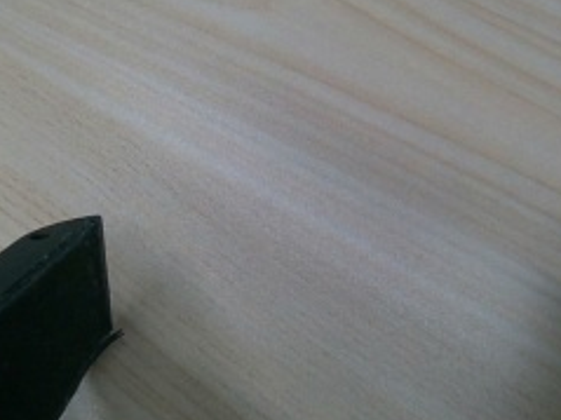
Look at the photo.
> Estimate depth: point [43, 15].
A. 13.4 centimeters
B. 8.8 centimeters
A.
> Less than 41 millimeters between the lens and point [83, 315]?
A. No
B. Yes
A.
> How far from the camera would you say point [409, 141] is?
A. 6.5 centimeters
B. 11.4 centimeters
B.
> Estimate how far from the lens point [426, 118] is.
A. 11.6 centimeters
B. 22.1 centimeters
A.
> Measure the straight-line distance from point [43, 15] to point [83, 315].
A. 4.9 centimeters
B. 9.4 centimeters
B.
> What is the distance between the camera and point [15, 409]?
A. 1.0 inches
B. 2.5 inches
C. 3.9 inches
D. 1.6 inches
B.
